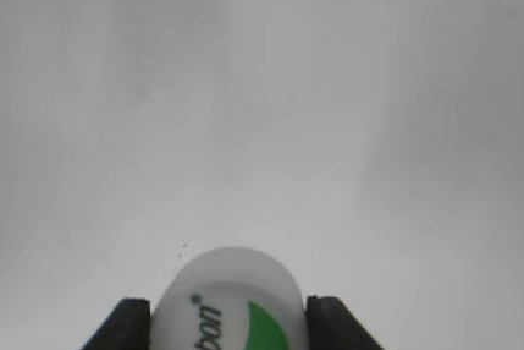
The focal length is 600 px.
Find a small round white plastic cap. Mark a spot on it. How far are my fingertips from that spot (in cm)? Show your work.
Where the fingertips would meet: pixel (230, 343), depth ~ 12.1 cm
Small round white plastic cap: pixel (229, 349), depth ~ 10.8 cm
Forward = object depth - fingertip depth = 10.8 - 12.1 = -1.3 cm
Right of the fingertips ~ 0.0 cm
Down from the fingertips ~ -0.2 cm
Distance = sqrt(forward**2 + right**2 + down**2) = sqrt((-1.3)**2 + 0.0**2 + (-0.2)**2) = 1.3 cm
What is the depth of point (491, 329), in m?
0.18
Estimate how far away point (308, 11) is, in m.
0.16
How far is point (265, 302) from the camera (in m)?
0.11
